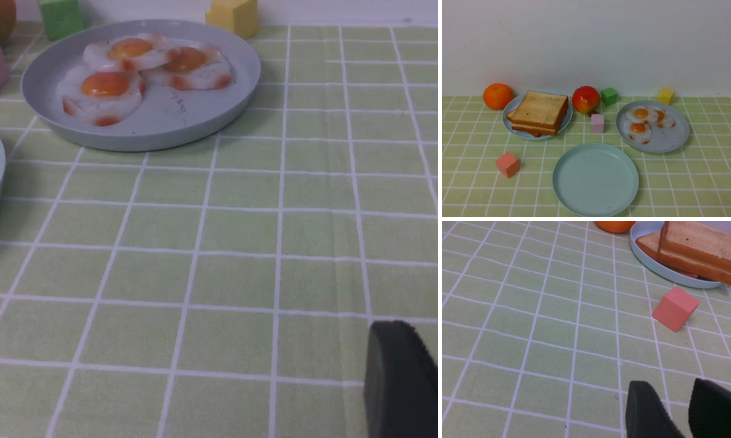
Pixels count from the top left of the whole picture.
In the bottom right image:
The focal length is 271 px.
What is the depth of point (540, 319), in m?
0.288
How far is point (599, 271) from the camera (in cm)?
37.9
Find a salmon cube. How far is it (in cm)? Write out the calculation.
Position in the image: (674, 308)
Edges: (664, 324), (686, 292)
Size in pixels = sqrt((686 - 664)**2 + (324 - 292)**2) = 39 px
Physical size ~ 4.5 cm
Depth = focal length * physical size / size in pixels = 271 * 4.5 / 39 = 31.3 cm
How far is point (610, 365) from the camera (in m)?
0.265
